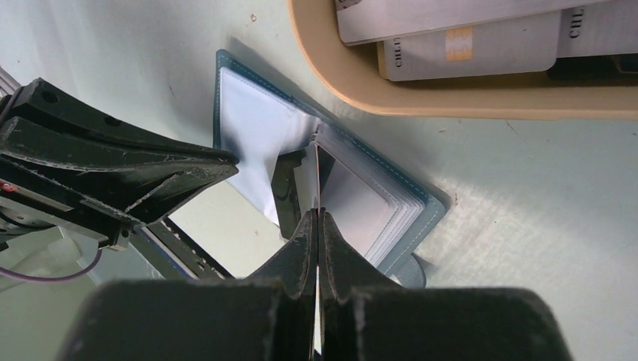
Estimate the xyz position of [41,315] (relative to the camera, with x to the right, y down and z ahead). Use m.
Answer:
(-0.837, 0.402, 0.958)

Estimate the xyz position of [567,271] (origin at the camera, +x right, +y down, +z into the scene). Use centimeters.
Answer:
(10.3, 3.8, 13.5)

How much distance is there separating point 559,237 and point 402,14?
108 millimetres

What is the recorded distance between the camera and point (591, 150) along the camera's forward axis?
11.3 cm

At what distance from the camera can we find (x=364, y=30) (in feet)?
0.39

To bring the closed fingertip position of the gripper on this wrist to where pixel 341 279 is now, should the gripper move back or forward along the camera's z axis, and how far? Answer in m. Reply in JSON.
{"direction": "back", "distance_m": 0.075}

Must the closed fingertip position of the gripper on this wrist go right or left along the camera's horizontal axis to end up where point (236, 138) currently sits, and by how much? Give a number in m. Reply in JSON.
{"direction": "left", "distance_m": 0.055}

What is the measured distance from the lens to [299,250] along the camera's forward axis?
0.316 feet

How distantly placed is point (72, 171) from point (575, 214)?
0.841ft

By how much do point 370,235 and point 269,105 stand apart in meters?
0.09

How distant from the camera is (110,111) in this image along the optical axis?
1.148 ft

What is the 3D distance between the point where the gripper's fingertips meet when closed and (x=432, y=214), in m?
0.06

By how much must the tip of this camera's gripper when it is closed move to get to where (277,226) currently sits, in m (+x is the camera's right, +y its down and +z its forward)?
(-0.030, 0.017, 0.088)

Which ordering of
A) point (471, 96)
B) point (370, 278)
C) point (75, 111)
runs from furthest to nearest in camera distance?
point (75, 111) > point (471, 96) > point (370, 278)

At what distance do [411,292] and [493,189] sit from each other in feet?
0.41

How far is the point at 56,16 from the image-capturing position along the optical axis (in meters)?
0.33

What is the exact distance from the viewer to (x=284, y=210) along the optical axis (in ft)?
0.68

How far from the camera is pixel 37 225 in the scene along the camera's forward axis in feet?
0.71

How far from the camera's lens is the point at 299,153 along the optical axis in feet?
0.62

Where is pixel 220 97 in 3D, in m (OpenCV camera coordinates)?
(-0.064, -0.052, 0.203)

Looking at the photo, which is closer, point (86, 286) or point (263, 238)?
point (263, 238)

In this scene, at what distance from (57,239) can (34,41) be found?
0.57 m

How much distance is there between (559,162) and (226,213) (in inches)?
9.58

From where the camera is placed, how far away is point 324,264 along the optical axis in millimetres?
86

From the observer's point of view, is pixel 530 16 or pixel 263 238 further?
pixel 263 238

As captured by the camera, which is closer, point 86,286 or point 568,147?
point 568,147

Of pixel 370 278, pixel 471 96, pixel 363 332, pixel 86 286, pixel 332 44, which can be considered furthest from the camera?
pixel 86 286
